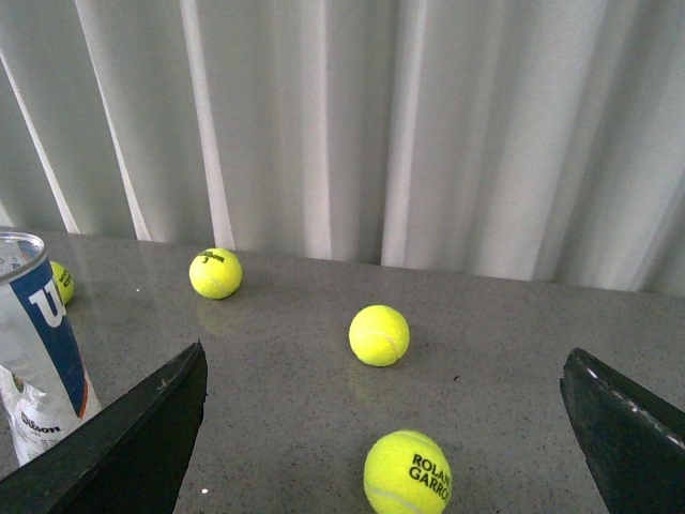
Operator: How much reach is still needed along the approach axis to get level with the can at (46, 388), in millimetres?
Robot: 120mm
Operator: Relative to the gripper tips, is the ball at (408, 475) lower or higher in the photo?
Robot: lower
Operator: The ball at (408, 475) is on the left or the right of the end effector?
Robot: right
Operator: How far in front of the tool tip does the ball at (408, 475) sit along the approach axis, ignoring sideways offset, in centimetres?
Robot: 12cm
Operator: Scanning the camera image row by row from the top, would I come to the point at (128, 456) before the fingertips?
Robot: no
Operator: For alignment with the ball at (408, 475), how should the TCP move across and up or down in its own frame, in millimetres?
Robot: right: 40mm / down: 225mm
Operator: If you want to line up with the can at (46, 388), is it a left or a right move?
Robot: left
